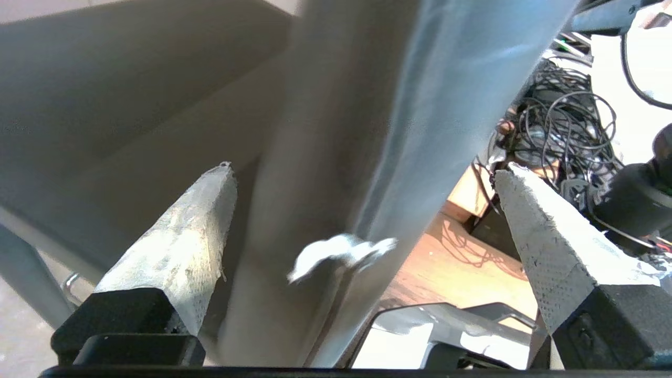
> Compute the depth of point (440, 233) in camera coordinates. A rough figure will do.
~0.87 meters
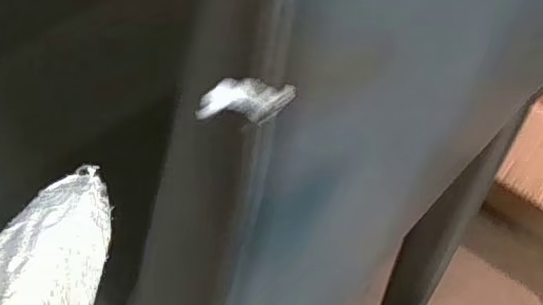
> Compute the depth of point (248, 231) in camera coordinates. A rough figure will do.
~0.18 meters
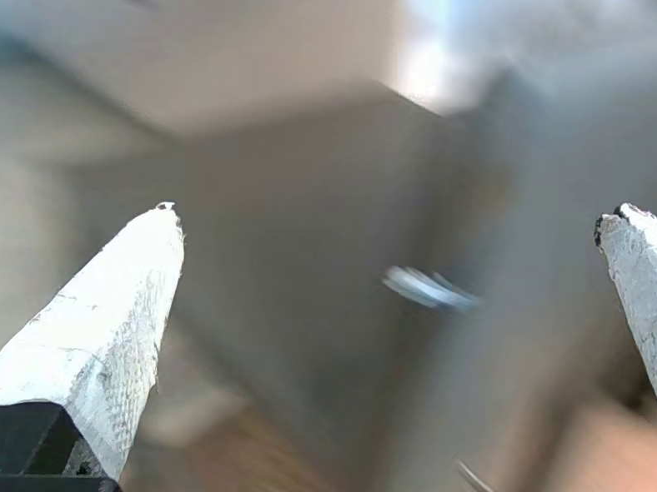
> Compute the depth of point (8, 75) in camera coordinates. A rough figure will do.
~1.94 meters
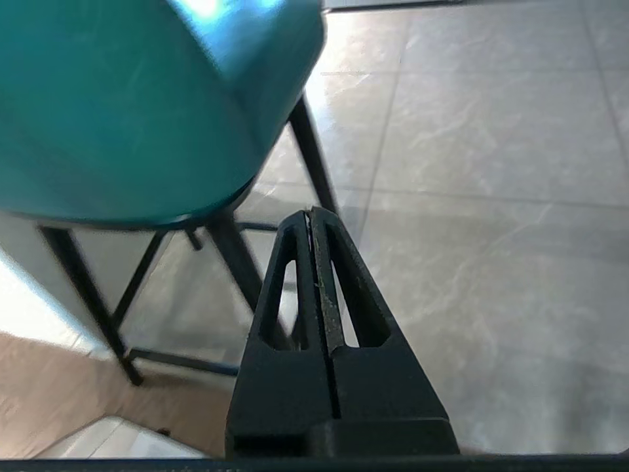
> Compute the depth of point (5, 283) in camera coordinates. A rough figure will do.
~1.10 meters
